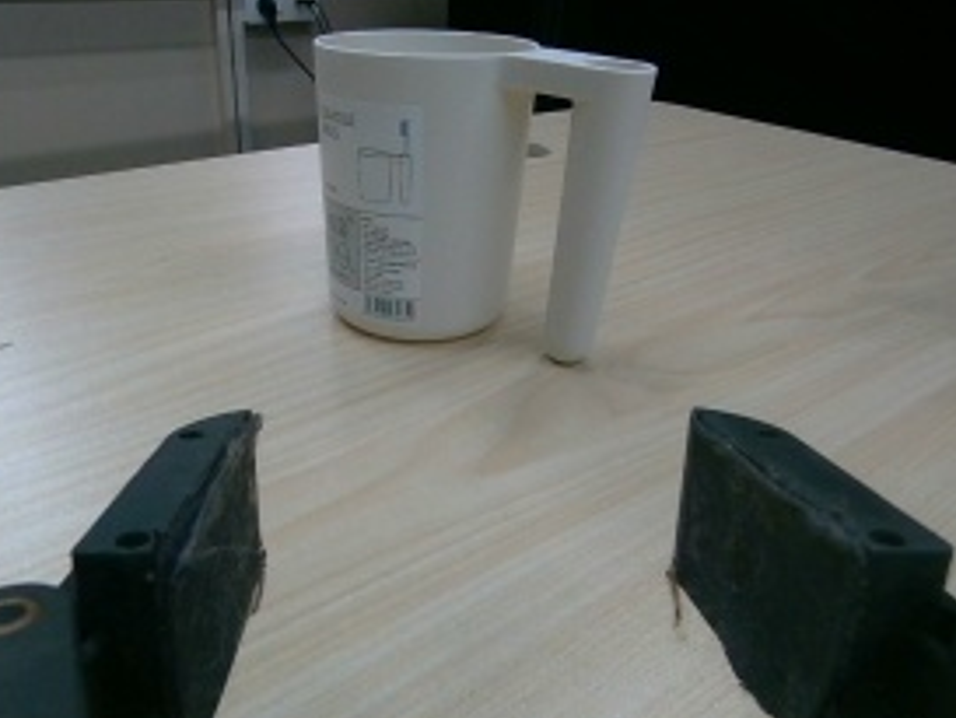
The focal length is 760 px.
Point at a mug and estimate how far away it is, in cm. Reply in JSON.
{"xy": [421, 180], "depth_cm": 24.0}
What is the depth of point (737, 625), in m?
0.090
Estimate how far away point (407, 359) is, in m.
0.268
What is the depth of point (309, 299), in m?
0.310
